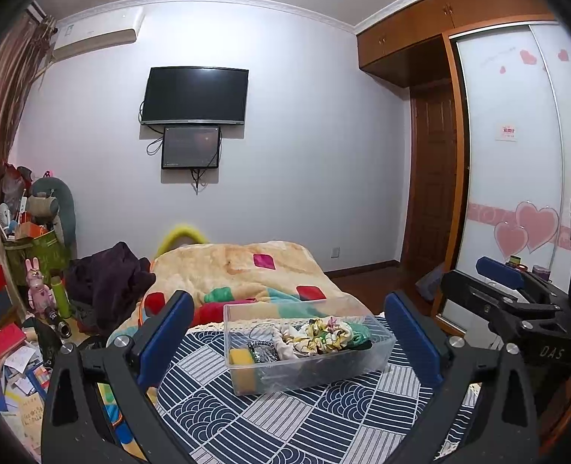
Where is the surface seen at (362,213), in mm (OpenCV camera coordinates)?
(709, -169, 2055)

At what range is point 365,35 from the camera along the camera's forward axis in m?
1.50

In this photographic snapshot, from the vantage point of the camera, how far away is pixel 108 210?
125.4 centimetres

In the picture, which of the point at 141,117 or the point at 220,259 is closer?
the point at 220,259

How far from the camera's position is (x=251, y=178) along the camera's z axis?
63.24 inches

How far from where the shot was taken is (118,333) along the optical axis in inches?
19.86

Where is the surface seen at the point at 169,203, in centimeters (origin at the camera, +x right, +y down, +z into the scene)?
(-79.3, -18.9, 143.0)

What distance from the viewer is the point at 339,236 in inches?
79.40

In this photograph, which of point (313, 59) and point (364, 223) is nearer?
point (313, 59)

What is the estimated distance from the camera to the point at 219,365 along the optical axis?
32.0cm

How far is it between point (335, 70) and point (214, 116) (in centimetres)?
114.7

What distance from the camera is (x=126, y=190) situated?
128.7cm

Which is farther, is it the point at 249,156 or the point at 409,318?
the point at 249,156

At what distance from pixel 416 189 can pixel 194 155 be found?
201.7 cm

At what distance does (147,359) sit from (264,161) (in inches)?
64.75

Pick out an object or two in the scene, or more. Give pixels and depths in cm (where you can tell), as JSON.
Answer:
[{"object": "floral scrunchie", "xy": [326, 337], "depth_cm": 28.1}, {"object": "TV", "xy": [195, 95], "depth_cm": 125.3}, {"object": "yellow sponge", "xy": [240, 358], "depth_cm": 26.7}, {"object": "clear plastic box", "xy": [379, 354]}, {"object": "wardrobe", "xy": [515, 172]}, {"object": "beige patchwork blanket", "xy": [236, 270], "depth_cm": 81.1}]

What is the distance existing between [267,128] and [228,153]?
0.34m

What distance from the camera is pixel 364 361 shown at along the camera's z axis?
297mm
